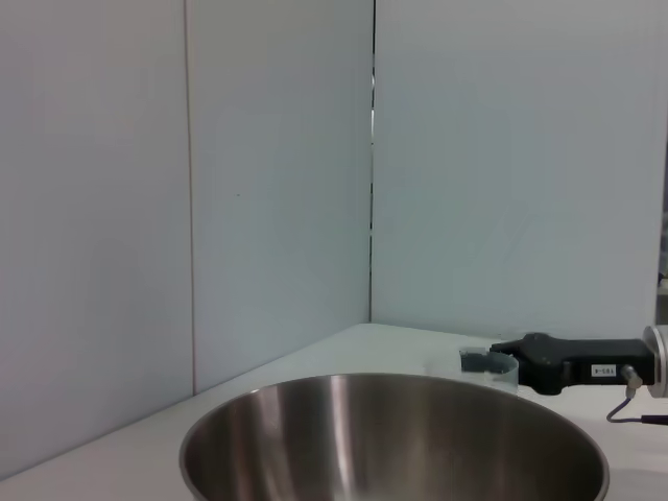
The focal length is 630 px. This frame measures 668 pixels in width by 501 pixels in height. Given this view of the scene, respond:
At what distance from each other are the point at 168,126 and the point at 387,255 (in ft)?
1.50

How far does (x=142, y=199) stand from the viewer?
1.901ft

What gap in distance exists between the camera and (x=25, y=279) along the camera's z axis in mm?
486

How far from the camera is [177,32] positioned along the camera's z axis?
23.87 inches

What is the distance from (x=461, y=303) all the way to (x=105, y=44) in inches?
23.45

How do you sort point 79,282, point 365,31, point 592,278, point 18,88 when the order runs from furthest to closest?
point 365,31 > point 592,278 > point 79,282 > point 18,88

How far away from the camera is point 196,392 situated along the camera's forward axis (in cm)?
65.9

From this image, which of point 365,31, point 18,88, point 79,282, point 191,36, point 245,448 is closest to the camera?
point 245,448

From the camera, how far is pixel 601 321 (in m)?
0.84

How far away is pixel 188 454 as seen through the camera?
33.9cm

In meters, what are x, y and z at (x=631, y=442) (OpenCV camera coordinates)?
(0.262, 0.163, 0.552)

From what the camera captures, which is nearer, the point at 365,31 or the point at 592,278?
the point at 592,278

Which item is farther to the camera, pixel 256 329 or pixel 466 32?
pixel 466 32

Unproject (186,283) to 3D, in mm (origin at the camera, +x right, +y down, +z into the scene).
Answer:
(-140, 30, 635)

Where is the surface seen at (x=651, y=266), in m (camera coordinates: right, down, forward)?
(0.407, 0.017, 0.805)

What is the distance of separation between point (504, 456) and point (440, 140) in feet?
1.93

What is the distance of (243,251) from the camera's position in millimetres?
710

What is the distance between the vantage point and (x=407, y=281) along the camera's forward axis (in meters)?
0.96

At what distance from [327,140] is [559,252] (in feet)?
1.13

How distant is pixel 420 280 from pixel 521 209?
0.587ft

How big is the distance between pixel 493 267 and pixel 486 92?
0.797 feet

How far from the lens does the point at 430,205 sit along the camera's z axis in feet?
3.05

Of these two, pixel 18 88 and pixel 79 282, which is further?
pixel 79 282
